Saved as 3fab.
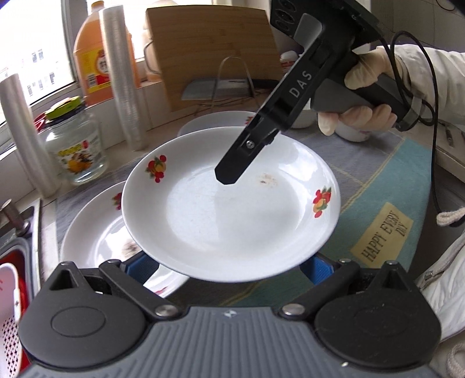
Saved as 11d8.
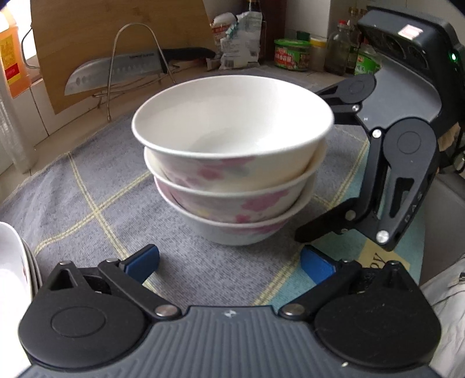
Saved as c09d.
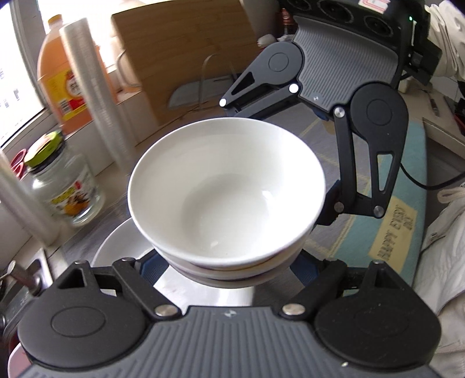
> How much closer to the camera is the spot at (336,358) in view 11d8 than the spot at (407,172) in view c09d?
0.247 meters.
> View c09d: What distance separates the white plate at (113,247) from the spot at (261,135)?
0.202 meters.
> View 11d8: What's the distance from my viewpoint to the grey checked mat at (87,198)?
0.185 meters.
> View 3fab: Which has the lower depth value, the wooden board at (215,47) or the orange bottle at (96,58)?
The orange bottle.
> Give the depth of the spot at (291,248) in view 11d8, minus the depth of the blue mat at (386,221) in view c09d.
-0.083 meters.
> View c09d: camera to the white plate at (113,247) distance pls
0.221 meters.
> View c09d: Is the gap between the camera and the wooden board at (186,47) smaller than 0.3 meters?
No.
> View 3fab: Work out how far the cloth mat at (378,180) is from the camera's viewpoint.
0.291 meters.
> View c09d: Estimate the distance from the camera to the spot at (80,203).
0.282 meters.
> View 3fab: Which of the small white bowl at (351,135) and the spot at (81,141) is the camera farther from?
The small white bowl at (351,135).
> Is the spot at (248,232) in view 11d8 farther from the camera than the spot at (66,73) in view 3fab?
No.
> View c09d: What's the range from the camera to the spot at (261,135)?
0.144 meters.
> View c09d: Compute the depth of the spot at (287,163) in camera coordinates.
0.136 meters.
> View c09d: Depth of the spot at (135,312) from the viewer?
0.055 meters.
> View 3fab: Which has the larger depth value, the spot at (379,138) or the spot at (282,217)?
The spot at (379,138).
